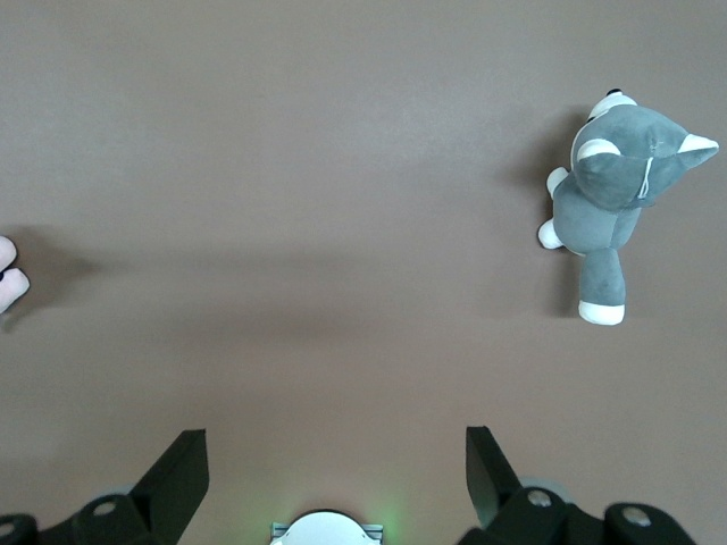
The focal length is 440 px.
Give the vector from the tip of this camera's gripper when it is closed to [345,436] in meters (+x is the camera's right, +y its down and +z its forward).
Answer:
(-0.021, 0.197, 0.530)

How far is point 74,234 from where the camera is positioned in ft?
2.062

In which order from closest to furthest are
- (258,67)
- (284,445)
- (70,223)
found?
(258,67) < (70,223) < (284,445)

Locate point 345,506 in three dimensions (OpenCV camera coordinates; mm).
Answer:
(-34, 383, 719)

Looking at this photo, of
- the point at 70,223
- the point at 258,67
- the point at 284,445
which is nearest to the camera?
the point at 258,67

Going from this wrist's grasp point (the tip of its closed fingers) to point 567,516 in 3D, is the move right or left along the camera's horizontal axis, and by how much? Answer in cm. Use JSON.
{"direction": "right", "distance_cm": 5.6}

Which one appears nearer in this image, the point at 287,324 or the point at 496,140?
the point at 496,140

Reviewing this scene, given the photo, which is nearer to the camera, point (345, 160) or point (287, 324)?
point (345, 160)

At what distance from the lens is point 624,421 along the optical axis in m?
0.685

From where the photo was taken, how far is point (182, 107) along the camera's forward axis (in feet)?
1.954

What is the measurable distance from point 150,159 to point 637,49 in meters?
0.677

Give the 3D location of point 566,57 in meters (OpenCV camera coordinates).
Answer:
(0.267, -0.290, 0.582)

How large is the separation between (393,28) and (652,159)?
354 mm

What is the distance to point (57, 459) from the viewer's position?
70.1 centimetres

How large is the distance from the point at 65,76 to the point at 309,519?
744mm

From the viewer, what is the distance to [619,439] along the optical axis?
27.21 inches

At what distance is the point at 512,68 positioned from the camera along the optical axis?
58.5 cm

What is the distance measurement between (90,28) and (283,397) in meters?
0.577

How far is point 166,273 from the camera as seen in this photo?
0.641m

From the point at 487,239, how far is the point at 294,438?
0.429 metres

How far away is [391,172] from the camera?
2.012ft

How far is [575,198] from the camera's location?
21.40 inches

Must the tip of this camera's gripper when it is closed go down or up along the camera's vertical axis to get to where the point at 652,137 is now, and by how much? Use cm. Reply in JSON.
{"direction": "up", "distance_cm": 20.2}

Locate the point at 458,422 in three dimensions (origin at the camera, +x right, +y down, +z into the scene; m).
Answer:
(0.145, 0.234, 0.689)

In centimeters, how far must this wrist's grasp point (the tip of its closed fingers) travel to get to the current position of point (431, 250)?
49.2

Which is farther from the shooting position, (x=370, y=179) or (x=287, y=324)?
(x=287, y=324)

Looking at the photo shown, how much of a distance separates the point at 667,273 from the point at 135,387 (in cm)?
81.9
